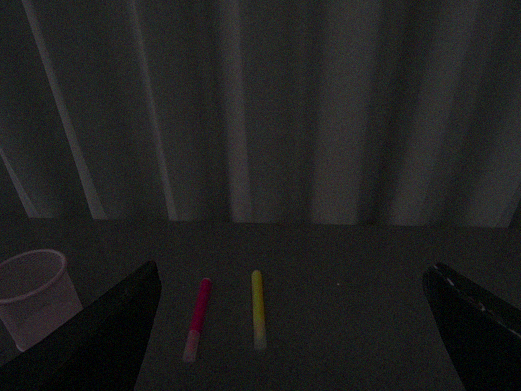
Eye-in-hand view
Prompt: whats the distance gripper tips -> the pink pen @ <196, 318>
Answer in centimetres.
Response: 37.2 cm

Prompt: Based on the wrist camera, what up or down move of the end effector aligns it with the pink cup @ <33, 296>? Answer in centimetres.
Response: Down by 19.8 cm

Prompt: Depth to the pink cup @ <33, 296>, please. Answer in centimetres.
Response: 35.2 cm

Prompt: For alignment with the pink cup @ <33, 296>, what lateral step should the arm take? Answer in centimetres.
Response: Left by 25.9 cm

